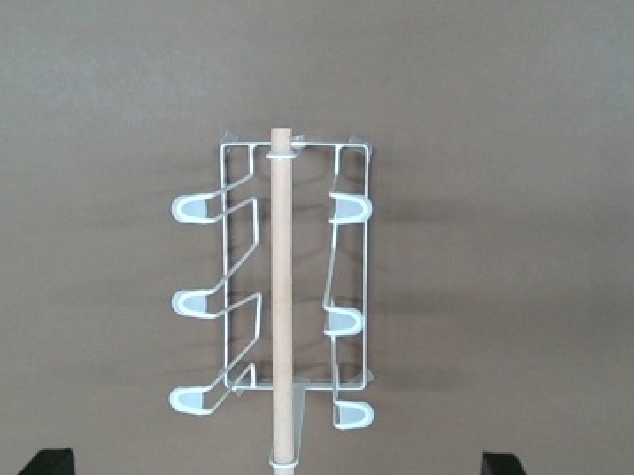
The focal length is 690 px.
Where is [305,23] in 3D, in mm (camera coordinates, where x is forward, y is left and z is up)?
(602, 10, 188)

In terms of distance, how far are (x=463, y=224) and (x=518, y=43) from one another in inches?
6.54

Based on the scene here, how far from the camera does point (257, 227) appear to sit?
62.8cm

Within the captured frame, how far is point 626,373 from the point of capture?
2.110ft

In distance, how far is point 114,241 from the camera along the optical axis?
2.090 feet

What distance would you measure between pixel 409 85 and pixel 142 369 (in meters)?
0.36

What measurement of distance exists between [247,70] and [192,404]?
0.964 feet

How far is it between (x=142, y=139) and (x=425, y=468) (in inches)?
16.17

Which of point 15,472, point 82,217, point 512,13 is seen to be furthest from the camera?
point 15,472

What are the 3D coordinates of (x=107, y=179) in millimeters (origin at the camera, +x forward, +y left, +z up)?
(628, 192, 53)

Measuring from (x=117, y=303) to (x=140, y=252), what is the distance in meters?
0.06

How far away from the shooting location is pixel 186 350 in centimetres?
65.2

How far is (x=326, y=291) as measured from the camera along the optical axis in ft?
2.05

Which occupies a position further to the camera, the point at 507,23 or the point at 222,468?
the point at 222,468

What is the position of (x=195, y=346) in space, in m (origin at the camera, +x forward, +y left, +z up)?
(0.651, 0.115, -0.103)

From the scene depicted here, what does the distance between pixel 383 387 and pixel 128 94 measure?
1.174 feet

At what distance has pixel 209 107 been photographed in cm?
61.5

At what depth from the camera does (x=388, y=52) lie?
0.60 meters

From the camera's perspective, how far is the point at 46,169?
2.062 ft

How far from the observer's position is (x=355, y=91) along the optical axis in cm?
61.0

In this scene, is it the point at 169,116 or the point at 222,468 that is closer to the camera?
the point at 169,116

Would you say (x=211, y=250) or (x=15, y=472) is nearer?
(x=211, y=250)

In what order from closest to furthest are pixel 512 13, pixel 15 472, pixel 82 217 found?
pixel 512 13, pixel 82 217, pixel 15 472
